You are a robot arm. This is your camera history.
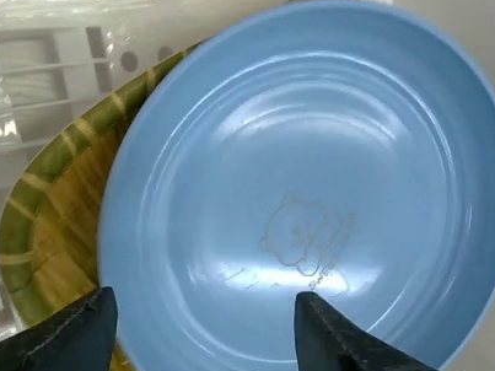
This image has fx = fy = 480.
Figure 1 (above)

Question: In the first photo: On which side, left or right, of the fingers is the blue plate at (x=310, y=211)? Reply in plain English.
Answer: The blue plate at (x=310, y=211)? right.

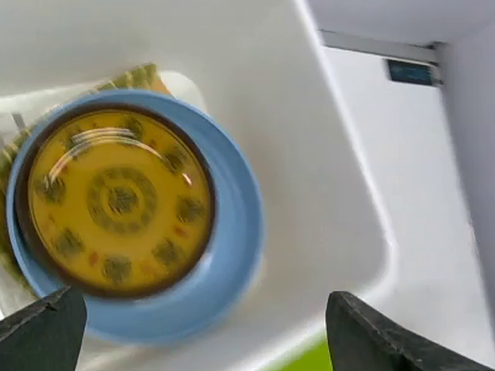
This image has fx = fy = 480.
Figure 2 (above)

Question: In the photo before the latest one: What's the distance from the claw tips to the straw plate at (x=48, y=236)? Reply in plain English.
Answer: The fingertips are 2.9 inches from the straw plate at (x=48, y=236).

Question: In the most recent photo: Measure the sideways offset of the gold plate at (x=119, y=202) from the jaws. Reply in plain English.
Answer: Approximately 2.9 inches left.

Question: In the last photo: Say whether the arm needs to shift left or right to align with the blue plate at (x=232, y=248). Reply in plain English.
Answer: I'd say right.

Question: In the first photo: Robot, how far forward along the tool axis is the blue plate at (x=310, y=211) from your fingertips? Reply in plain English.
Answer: Estimated 2.7 inches.

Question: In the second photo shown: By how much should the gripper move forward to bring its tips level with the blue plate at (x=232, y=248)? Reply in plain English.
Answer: Roughly 6.8 inches ahead of the tips.

